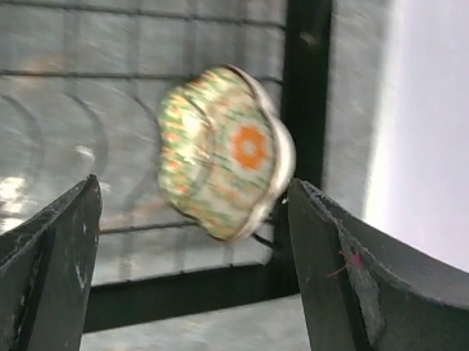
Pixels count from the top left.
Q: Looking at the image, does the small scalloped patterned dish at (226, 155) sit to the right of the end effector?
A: Yes.
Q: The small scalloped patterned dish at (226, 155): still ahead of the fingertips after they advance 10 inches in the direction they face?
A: No.
